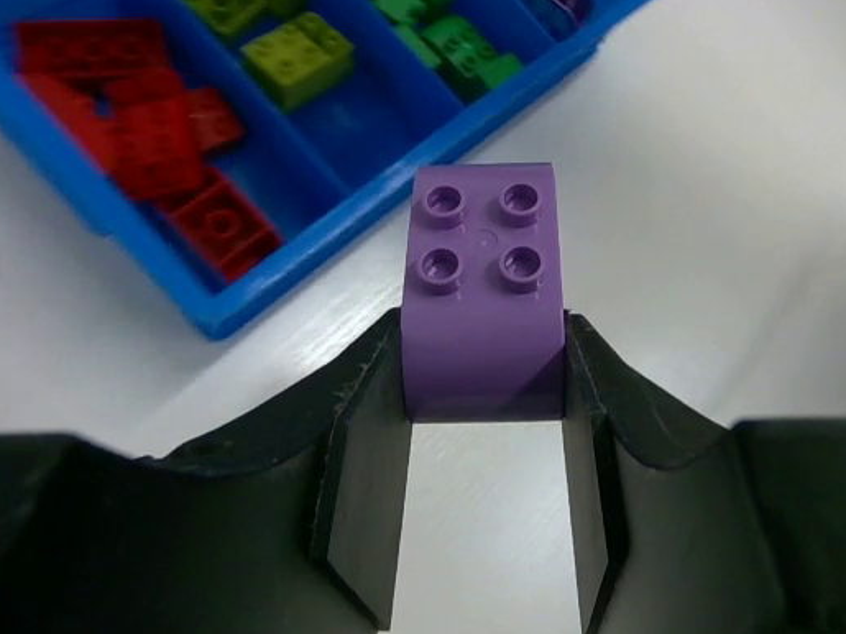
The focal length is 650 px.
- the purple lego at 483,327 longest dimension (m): 0.06
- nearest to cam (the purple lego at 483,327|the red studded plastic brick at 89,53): purple lego
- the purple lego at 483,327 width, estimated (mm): 32
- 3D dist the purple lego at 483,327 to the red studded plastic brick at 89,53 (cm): 29
